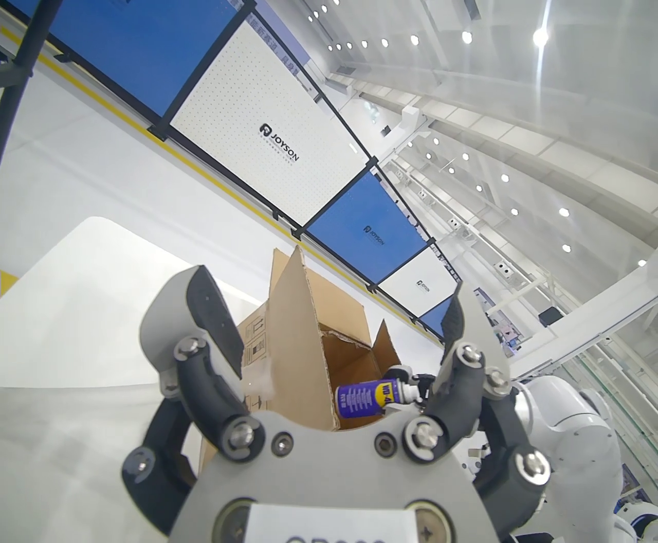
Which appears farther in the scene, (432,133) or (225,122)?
(432,133)

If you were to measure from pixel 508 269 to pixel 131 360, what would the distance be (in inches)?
359.25

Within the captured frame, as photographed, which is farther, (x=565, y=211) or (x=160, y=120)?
(x=565, y=211)

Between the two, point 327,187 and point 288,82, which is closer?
point 288,82

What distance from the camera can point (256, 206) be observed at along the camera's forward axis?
8.026 ft

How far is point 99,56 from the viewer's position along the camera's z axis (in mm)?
1484

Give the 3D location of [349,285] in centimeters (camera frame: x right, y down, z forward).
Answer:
(18.7, 17.4, 312.8)

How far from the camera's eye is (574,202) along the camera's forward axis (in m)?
6.379

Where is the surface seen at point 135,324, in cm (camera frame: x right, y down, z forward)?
(-31.2, 8.3, 37.1)

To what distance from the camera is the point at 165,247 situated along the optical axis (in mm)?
1284

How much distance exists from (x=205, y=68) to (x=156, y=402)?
7.336 feet

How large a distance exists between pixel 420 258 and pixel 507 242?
6.555 metres

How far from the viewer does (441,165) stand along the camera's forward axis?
9.146 meters

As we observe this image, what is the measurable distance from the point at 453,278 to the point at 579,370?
6.581 metres

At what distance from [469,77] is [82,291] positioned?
35.576ft

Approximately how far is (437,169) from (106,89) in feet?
32.099

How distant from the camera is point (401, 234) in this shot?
3.100 meters

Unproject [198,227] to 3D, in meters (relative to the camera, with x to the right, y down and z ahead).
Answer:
(-0.899, -0.296, 1.588)

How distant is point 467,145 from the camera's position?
8657mm

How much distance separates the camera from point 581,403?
28.6cm

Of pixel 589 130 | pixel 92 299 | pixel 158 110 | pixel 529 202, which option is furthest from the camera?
pixel 529 202

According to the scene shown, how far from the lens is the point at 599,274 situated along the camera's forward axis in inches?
250.37

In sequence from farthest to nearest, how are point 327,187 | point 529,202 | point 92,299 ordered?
point 529,202 > point 327,187 > point 92,299
